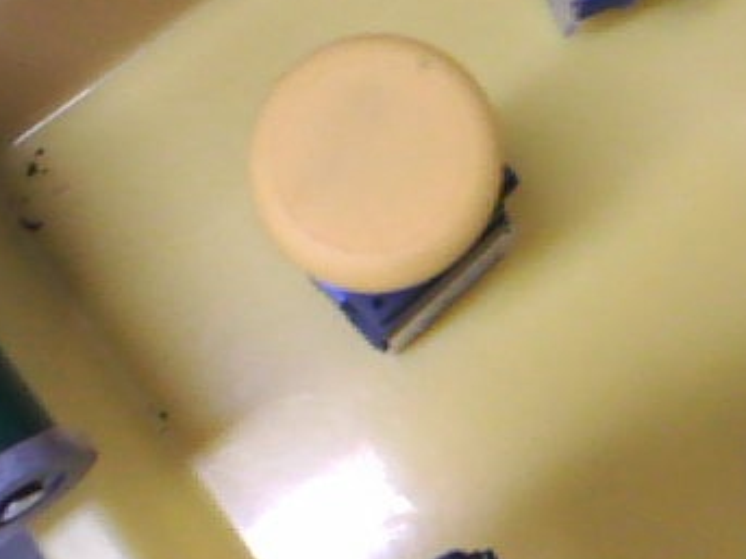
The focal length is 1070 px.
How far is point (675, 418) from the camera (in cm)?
22.9
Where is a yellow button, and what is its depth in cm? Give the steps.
Position in the image: (377, 151)
Endpoints: (286, 251), (466, 71)
Apparent size = sqrt((466 - 286)**2 + (251 - 71)**2) = 255 px
True size ~ 3.8 cm
Distance = focal length * true size / apparent size = 1070 * 3.8 / 255 = 15.9 cm
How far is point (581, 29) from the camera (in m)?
0.237
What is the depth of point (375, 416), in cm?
23.2
